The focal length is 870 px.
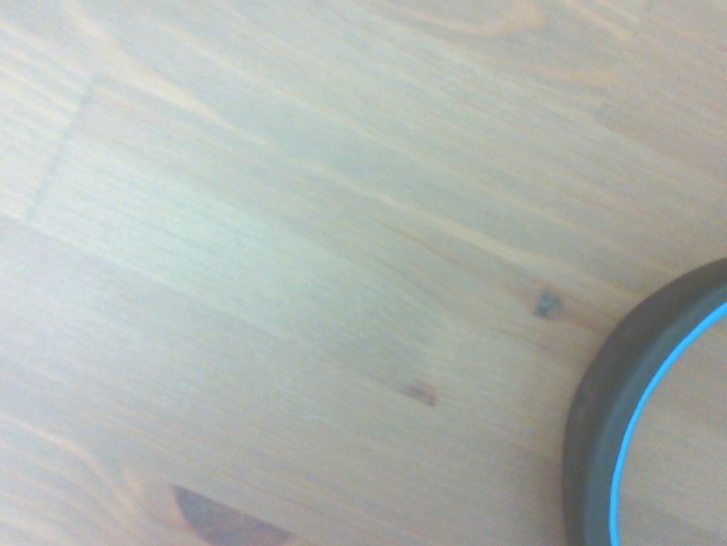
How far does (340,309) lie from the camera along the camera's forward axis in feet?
0.793

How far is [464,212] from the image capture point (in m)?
0.246

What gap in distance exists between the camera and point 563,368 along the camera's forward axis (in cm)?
25.1

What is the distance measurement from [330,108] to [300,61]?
1.5cm

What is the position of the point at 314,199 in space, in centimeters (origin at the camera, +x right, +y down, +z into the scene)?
(-1.4, -2.0, 24.0)

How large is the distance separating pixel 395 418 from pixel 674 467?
0.272ft

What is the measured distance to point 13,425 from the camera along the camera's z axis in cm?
22.9

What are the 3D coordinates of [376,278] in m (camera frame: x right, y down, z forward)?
(0.004, 0.002, 0.243)

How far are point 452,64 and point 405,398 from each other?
0.095m

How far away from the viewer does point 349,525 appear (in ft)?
0.794

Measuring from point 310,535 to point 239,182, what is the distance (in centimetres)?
9.9

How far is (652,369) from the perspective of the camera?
0.222 m

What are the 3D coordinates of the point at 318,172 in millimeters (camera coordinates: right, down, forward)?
(-12, -28, 241)

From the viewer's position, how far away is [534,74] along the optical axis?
0.817 ft

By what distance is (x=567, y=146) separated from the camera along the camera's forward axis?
0.822 feet

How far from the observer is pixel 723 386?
25.8cm

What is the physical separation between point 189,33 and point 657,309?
0.477 feet

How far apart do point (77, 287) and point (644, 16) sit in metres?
0.176
